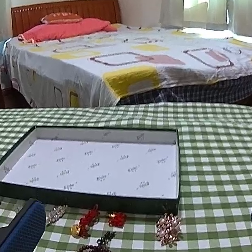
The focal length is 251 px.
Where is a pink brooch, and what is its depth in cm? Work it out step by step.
Position in the image: (168, 228)
Endpoints: (155, 230), (181, 230)
Span in pixels = 181 - 155 = 26 px
Physical span ≈ 3.5 cm
Depth = focal length × physical span / span in pixels = 251 × 3.5 / 26 = 33.8 cm
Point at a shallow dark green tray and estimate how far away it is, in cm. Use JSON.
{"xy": [84, 196], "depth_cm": 34.4}
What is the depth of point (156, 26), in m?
2.527
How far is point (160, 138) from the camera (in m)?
0.524
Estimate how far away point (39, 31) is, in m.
2.077
